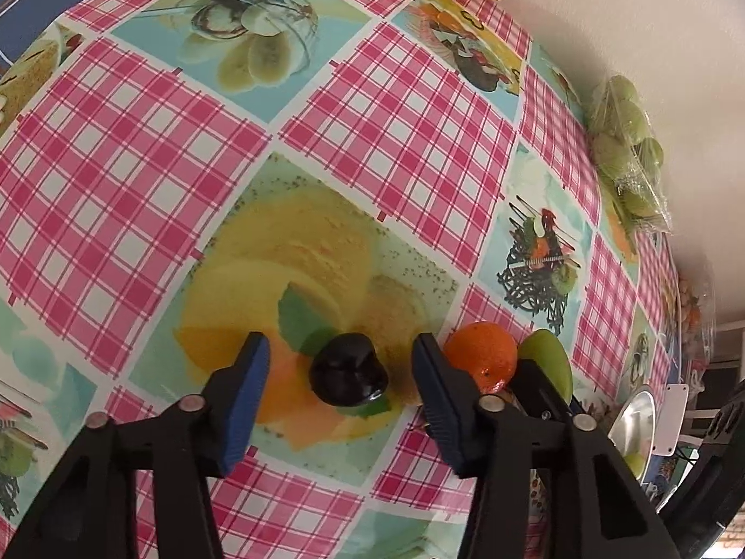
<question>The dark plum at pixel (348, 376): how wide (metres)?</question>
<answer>Approx. 0.028 m</answer>
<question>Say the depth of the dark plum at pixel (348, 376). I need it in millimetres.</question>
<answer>Approx. 116 mm</answer>
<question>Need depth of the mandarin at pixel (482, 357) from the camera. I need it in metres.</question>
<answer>Approx. 0.131 m</answer>
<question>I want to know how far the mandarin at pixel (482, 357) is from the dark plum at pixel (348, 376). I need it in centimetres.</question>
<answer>Approx. 6.1 cm</answer>
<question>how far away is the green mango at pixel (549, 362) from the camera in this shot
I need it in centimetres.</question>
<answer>Approx. 14.6 cm</answer>
